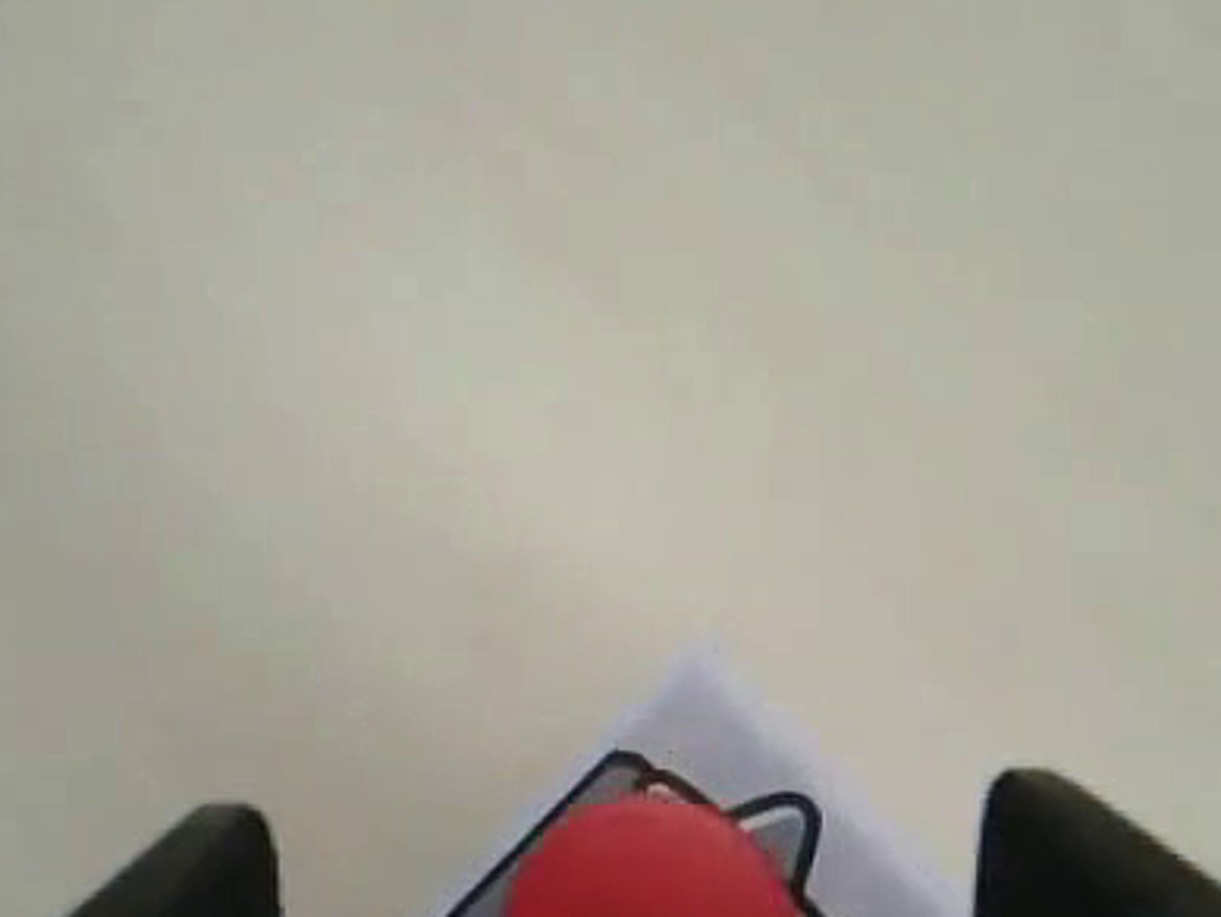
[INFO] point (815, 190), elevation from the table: 0.0cm.
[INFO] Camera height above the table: 23.5cm.
